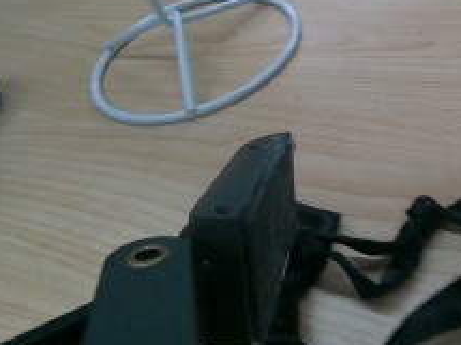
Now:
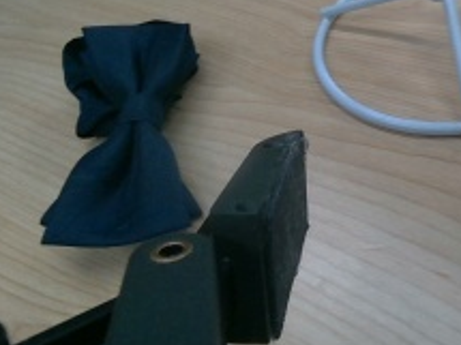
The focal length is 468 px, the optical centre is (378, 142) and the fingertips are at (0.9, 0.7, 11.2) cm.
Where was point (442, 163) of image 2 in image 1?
[167, 141]
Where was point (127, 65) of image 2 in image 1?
out of view
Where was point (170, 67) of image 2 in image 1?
out of view
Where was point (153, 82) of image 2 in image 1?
out of view
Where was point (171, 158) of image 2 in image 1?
out of view
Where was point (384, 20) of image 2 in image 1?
[154, 47]
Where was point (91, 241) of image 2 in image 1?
out of view
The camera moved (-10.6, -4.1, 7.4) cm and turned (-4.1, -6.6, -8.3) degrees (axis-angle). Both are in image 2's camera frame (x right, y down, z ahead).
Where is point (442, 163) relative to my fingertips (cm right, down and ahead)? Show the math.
Match in image 1: (167, 141)
Lens distortion: small
Without the rotation = (167, 141) rotated by (4.1, 6.6, 8.3) degrees = (233, 83)
Parallax in x = 233 - 442 = -209 px
Pixels from centre = 233 - 378 = -145 px
Depth = (focal length · move right - pixels from centre · move ahead) / parallax = (468 · (-10.6) - (-145) · 7.4) / (-209) = (-4960.8 - (-1073)) / (-209) = -3887.8 / (-209) = 18.6 cm
Right of the camera = (x - centre x) · depth / focal length = (442 - 378) · 18.6 / 468 = 2.5 cm
Down from the camera = (y - centre y) · depth / focal length = (163 - 142) · 18.6 / 468 = 0.8 cm
From the fingertips = (right, down, depth) - fingertips = (2.5, 0.8, 18.6) - (0.9, 0.7, 11.2) = (1.6, 0.1, 7.4) cm
Between the fingers? no
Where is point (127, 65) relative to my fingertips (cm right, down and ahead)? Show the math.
Match in image 1: out of view, so can't triangulate
Depth by eye ≈ 20.9 cm
Right of the camera = (x - centre x) · depth / focal length = (127 - 378) · 20.9 / 468 = -11.2 cm
Down from the camera = (y - centre y) · depth / focal length = (65 - 142) · 20.9 / 468 = -3.4 cm
From the fingertips = (right, down, depth) - fingertips = (-11.2, -3.4, 20.9) - (0.9, 0.7, 11.2) = (-12.1, -4.1, 9.7) cm
Between the fingers? no
